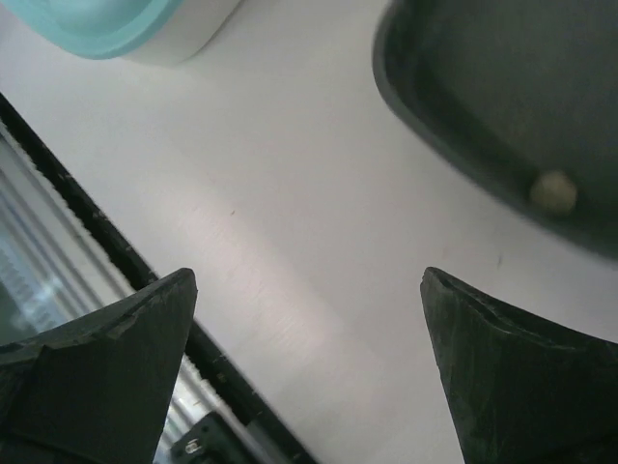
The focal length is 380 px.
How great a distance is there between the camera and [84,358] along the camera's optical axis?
0.248 feet

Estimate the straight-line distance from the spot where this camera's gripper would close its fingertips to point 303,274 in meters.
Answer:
0.195

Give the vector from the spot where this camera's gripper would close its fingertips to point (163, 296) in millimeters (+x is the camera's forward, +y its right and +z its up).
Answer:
(-34, -44, -3)

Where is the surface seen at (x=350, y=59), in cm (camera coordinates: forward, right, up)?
(33.2, 3.3, 15.2)

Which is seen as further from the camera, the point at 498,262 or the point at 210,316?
the point at 210,316

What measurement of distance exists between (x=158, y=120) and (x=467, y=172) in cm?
30.1

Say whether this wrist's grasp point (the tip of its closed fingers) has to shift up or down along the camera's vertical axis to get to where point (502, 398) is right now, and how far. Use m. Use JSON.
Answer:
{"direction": "down", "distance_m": 0.022}

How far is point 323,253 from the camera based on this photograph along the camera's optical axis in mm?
339

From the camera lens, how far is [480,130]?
302 millimetres

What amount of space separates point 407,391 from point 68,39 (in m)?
0.388

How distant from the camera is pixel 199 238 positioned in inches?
14.64

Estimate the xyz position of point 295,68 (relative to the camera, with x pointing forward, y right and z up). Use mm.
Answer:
(345, -15, 150)

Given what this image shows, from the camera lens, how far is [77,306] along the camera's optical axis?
0.411 m

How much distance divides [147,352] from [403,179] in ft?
0.856

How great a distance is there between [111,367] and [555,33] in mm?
360

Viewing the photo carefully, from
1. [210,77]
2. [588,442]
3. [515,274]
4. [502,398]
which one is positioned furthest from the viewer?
[210,77]

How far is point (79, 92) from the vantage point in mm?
411

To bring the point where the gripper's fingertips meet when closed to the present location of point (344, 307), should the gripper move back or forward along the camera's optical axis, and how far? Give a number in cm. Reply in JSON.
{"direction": "forward", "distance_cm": 18.4}

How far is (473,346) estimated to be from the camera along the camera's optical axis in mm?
102

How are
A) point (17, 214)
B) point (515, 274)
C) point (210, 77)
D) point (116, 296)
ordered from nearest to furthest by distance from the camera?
1. point (515, 274)
2. point (210, 77)
3. point (116, 296)
4. point (17, 214)

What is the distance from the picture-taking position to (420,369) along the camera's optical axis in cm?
31.7

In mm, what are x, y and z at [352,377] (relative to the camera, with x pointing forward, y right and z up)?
(332, 36, -128)

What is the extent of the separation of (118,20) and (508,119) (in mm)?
308

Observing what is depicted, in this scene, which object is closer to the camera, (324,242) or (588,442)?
(588,442)

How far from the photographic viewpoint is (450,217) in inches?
12.23

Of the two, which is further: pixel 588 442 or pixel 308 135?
pixel 308 135

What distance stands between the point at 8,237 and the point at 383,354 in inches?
17.56
